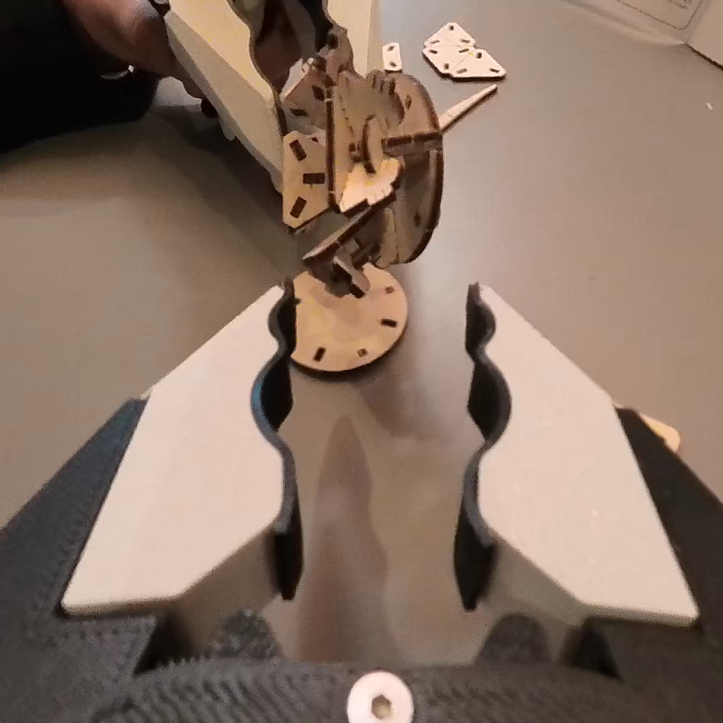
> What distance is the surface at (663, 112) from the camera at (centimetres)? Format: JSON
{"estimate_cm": 25.2}
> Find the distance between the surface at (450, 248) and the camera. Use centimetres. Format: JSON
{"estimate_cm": 22.6}
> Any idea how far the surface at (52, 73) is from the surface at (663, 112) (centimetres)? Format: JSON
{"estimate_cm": 30.7}
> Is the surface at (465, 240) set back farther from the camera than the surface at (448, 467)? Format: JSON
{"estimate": true}
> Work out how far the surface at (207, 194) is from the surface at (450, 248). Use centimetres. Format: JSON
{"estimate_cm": 12.6}
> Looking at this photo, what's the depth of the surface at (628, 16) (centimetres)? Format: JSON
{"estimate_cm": 29.5}
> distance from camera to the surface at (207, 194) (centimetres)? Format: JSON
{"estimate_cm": 26.6}
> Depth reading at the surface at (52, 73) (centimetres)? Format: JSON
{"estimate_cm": 27.4}
